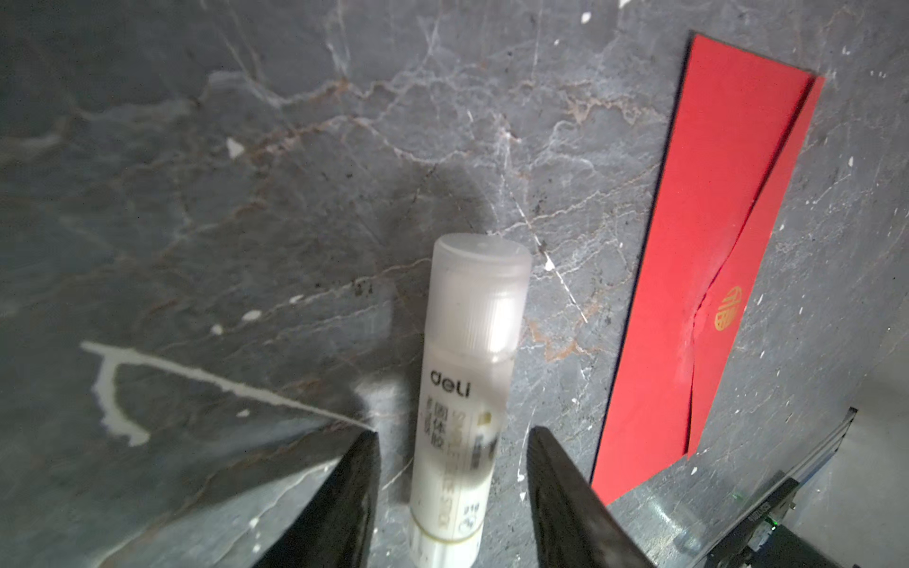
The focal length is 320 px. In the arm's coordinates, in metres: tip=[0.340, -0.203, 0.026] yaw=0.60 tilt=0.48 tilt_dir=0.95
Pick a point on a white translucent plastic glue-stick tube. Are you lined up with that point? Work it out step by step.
White translucent plastic glue-stick tube: at (467, 393)
Going straight down, the gripper lands at: (451, 452)
Offset right in the image ~ 0.001 m
Offset up in the image ~ 0.024 m
Image right, in the arm's axes = (cos(yaw), sin(yaw)) = (cos(0.60), sin(0.60)) = (0.825, 0.565)
Image up, in the arm's axes = (-sin(yaw), cos(yaw)) = (-0.565, 0.825)
Move = offset right * image right + offset up * image up = 0.001 * (0.825, 0.565) + 0.024 * (-0.565, 0.825) = (-0.013, 0.020) m
New position = tip + move = (0.340, -0.203) + (-0.013, 0.020) = (0.327, -0.183) m
Distance to move = sqrt((-0.013)**2 + 0.020**2) = 0.024 m
Lined up (within 0.02 m)? 0.024 >= 0.02, so no
